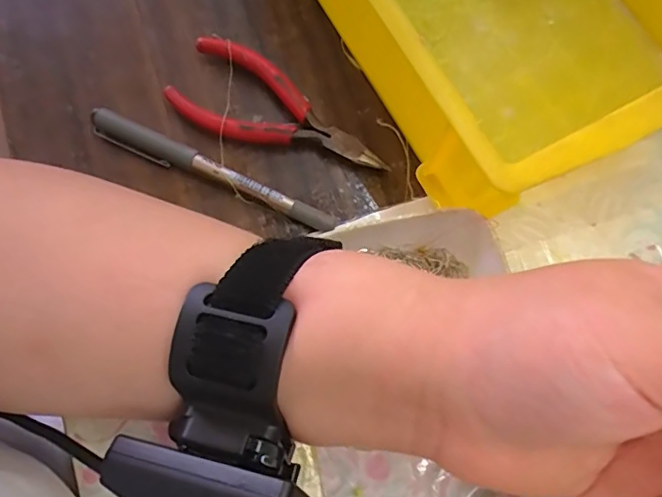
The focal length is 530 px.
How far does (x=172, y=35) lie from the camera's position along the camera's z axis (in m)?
0.300

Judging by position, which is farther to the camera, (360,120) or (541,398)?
(360,120)

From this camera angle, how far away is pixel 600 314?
0.409ft

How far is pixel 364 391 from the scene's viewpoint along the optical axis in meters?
0.155

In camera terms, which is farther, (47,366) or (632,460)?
(47,366)

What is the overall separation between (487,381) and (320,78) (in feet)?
0.688

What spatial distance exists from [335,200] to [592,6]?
190mm

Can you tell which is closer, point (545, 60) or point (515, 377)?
point (515, 377)

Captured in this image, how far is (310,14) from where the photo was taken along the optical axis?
0.301m

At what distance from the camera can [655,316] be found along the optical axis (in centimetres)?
12.1

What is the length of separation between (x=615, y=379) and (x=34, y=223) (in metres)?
0.185

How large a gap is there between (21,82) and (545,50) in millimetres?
287

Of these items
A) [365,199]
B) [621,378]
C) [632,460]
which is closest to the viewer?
[621,378]

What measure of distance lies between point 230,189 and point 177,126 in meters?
0.051

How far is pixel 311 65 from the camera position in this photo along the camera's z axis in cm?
29.5

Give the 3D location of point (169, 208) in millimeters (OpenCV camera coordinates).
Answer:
(-61, -15, 196)

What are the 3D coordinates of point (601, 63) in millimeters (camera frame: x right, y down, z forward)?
(151, -103, 296)

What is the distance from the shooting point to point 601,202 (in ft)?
0.911

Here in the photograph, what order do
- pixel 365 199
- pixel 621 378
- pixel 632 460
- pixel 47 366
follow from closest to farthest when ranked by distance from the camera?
pixel 621 378 → pixel 632 460 → pixel 47 366 → pixel 365 199

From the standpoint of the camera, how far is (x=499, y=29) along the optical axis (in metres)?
0.298

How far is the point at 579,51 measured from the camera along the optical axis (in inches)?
11.74

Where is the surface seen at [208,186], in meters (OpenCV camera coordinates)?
(-0.064, -0.032, 0.272)

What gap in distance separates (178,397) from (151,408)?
1.3 cm
